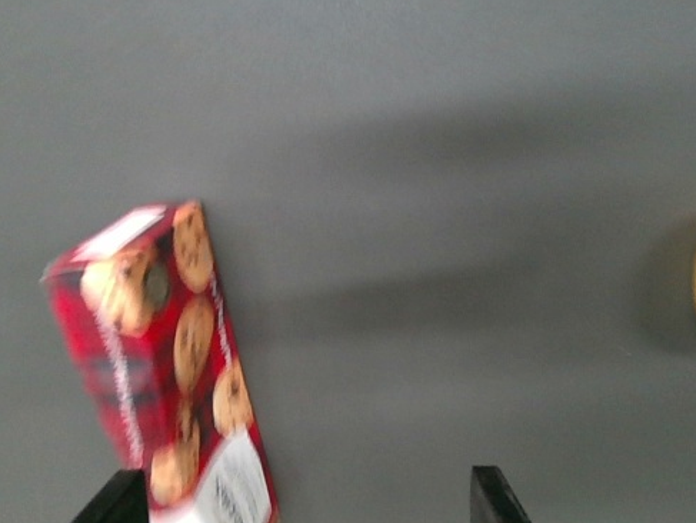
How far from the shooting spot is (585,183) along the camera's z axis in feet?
0.973

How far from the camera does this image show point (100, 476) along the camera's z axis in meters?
0.408

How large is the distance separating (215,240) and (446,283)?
14.0 centimetres

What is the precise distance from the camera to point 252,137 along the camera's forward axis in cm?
30.7

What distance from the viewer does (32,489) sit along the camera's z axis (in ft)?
1.378

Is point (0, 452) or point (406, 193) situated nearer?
point (406, 193)

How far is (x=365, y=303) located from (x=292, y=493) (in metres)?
0.163

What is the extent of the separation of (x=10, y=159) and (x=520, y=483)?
38.2cm

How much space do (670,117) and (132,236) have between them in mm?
277

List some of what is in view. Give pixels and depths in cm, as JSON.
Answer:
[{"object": "box", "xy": [162, 370], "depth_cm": 26.7}]

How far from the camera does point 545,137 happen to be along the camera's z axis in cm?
29.1

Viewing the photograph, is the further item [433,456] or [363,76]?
[433,456]

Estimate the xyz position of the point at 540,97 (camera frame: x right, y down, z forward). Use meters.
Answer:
(0.097, -0.082, 0.284)

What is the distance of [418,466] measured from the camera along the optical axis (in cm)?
37.2

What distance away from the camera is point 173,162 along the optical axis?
1.040 feet

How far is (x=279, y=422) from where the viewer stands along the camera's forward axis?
372mm

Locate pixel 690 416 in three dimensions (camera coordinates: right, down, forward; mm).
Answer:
(212, 96, 337)
